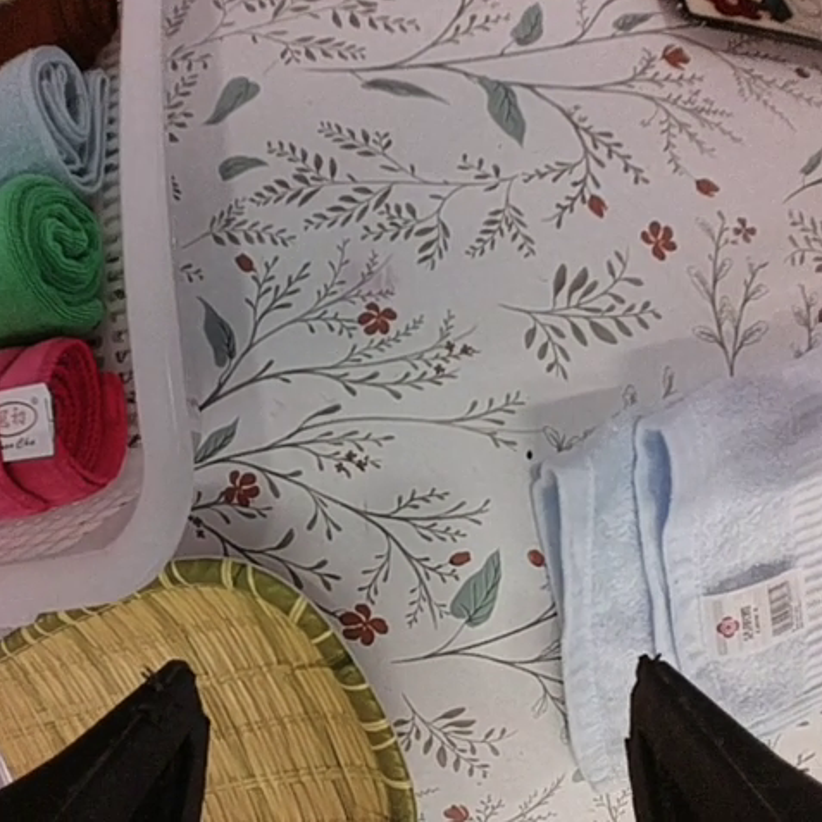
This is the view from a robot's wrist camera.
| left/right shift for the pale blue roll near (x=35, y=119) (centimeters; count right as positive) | -15.7 |
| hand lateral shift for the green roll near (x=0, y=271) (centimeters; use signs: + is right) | -14.9 |
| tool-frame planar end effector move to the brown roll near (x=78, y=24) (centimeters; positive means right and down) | -16.2, -15.9 |
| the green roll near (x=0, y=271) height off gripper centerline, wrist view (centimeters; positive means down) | -5.5 |
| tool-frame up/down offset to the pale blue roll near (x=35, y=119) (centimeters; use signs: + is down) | -11.0 |
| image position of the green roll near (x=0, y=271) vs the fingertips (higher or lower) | higher |
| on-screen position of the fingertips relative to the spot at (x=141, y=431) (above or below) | below |
